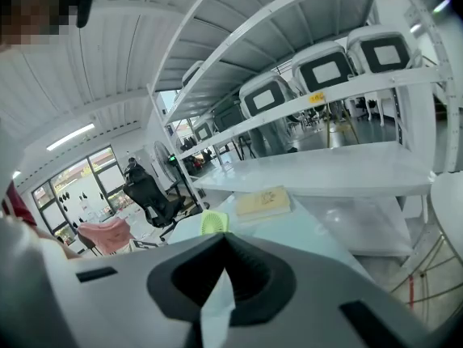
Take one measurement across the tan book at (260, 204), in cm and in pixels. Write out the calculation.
Physical size ≈ 22.1 cm
Opposite edges: (236, 210), (289, 197)
Apparent size = sqrt((289 - 236)^2 + (210 - 197)^2) = 55 px
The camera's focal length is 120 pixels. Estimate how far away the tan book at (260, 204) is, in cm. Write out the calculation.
Distance from the camera = focal length * physical size / apparent size = 120 * 22.1 / 55 = 48.2 cm
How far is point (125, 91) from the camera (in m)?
1.942
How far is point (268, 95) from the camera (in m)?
0.631
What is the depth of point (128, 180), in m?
1.186
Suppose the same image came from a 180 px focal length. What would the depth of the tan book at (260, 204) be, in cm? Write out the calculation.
Distance from the camera = focal length * physical size / apparent size = 180 * 22.1 / 55 = 72.3 cm
